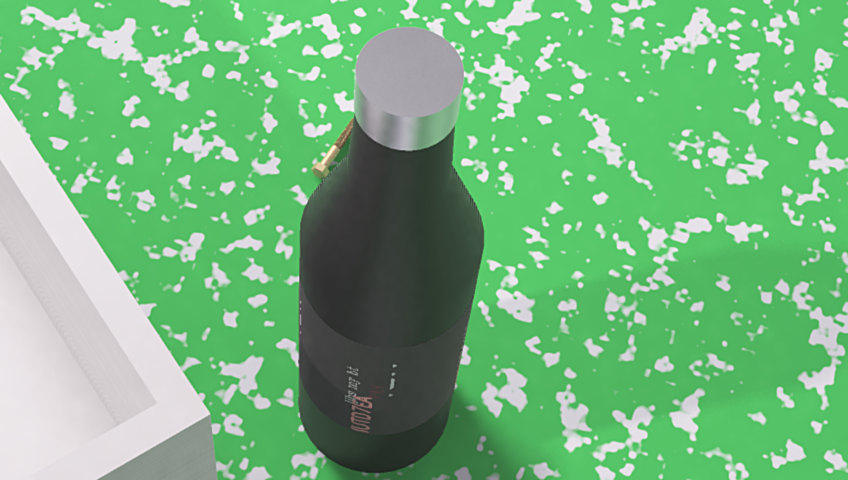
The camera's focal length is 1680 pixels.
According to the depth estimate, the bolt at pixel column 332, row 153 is 712 mm from the camera.
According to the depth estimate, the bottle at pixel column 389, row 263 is 514 mm from the camera.
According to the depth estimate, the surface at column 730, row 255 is 708 mm from the camera.
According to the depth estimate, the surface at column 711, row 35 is 762 mm from the camera.
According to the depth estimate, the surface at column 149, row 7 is 748 mm from the camera.
